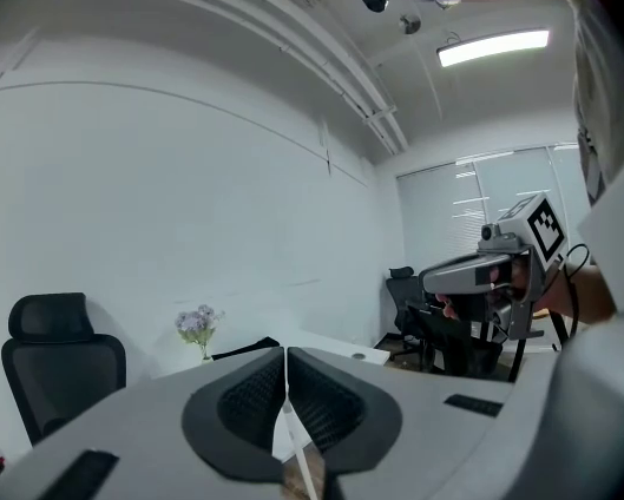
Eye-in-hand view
- What is the distance between the camera and the point at (244, 197)?
(a) 16.9 inches
(b) 34.2 inches
- (b)
- Which is the more distant of the point at (320, 280) and the point at (176, 281)?
(a) the point at (176, 281)
(b) the point at (320, 280)
- (b)
- I'd like to know the distance between the point at (320, 280) and the point at (393, 357).
(a) 114.2 inches
(b) 59.3 inches
- (b)
- Is the point at (393, 357) nearer the camera than the point at (228, 346) is?
(a) Yes
(b) No
- (b)
- The point at (353, 308) is how far from the camera?
(a) 90.8 inches
(b) 64.0 inches
- (b)
- depth of the point at (120, 271)
(a) 16.3 inches
(b) 105.0 inches
(c) 56.5 inches
(d) 30.4 inches
- (a)
